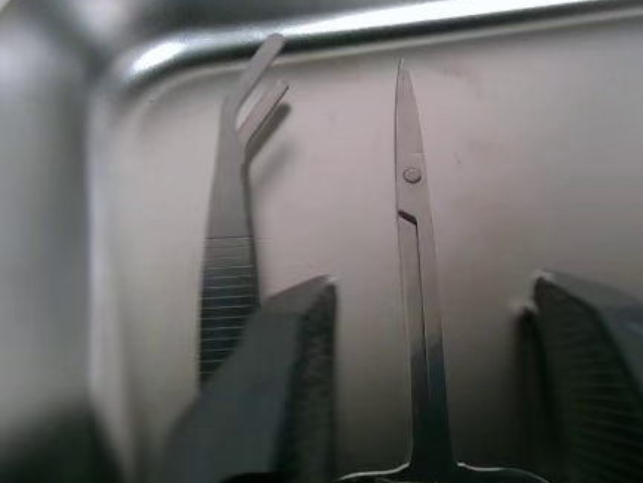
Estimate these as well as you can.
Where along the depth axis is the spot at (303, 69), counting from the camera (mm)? Around 125 millimeters.
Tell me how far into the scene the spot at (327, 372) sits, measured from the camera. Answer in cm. Around 8.4 centimeters.
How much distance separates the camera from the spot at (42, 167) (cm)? Around 10.6 centimeters.
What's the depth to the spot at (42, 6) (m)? Around 0.110 meters.
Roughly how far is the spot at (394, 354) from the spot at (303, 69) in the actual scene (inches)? Around 2.5 inches.
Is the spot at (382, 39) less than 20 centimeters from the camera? Yes.
